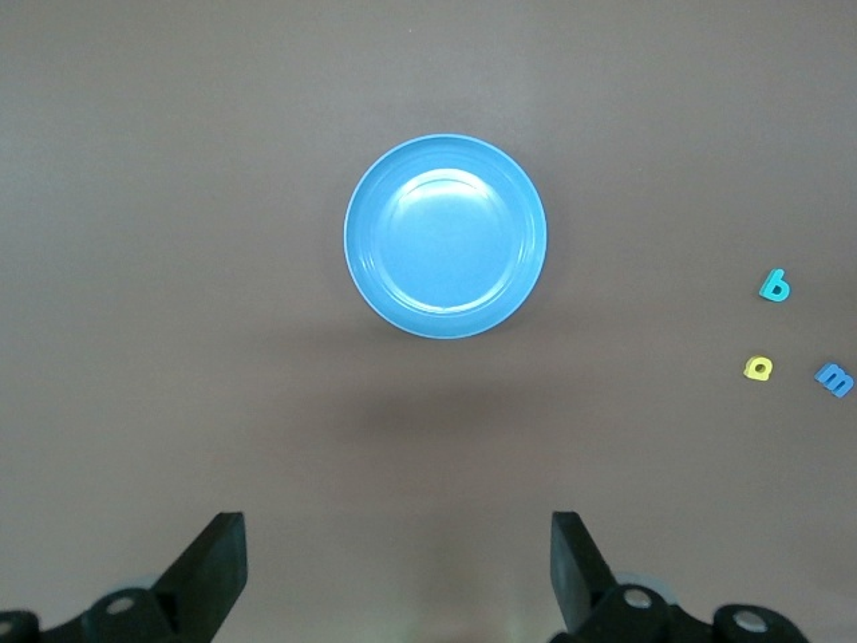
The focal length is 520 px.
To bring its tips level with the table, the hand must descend 38.9 cm.
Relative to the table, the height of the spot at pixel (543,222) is 2.6 cm.
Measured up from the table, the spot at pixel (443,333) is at 2.0 cm.
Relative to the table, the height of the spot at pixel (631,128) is 0.0 cm.
